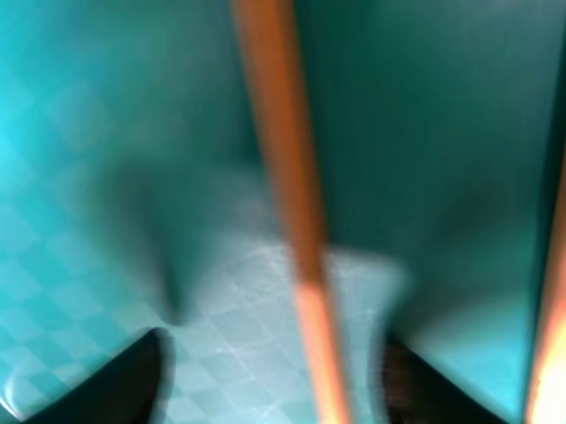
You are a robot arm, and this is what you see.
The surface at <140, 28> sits 6.7 cm from the camera.
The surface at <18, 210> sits 9.1 cm from the camera.
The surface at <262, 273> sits 9.1 cm from the camera.
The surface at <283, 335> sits 10.0 cm from the camera.
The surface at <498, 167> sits 7.2 cm from the camera.
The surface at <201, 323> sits 10.2 cm from the camera.
